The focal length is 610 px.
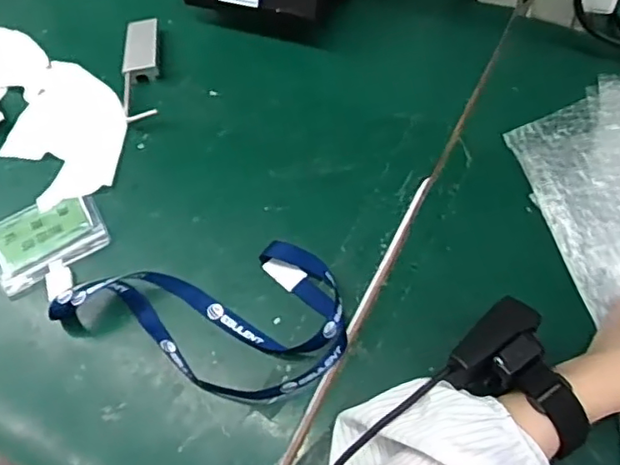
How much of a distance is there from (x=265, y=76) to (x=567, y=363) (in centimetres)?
39.4

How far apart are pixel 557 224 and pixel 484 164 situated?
86mm

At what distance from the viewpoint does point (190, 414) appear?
449 millimetres

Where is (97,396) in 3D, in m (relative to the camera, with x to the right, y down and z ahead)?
(-0.160, 0.124, 0.465)

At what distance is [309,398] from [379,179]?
0.201m

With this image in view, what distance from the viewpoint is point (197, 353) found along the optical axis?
473 millimetres

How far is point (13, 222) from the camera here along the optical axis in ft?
1.835

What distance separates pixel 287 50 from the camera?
2.102 feet

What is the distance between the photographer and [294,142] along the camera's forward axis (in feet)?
1.888

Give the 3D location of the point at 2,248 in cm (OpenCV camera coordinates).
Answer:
(-27.0, 1.5, 54.4)

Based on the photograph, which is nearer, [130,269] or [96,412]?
[96,412]

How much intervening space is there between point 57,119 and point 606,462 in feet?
1.865

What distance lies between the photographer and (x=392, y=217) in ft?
1.685

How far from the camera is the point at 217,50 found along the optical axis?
2.152ft

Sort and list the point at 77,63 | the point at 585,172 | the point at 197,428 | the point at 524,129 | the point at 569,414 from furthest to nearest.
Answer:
the point at 77,63, the point at 524,129, the point at 585,172, the point at 197,428, the point at 569,414

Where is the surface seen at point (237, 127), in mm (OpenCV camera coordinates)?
(-69, -101, 589)

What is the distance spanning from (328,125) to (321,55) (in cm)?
8.8

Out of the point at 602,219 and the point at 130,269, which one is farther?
the point at 130,269

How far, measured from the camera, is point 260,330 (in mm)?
477

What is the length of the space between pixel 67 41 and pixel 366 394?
0.532m

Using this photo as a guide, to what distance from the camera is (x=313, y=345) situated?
1.478ft

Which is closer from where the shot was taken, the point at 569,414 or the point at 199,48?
the point at 569,414

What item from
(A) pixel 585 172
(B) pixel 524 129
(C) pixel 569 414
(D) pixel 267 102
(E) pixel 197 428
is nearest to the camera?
(C) pixel 569 414
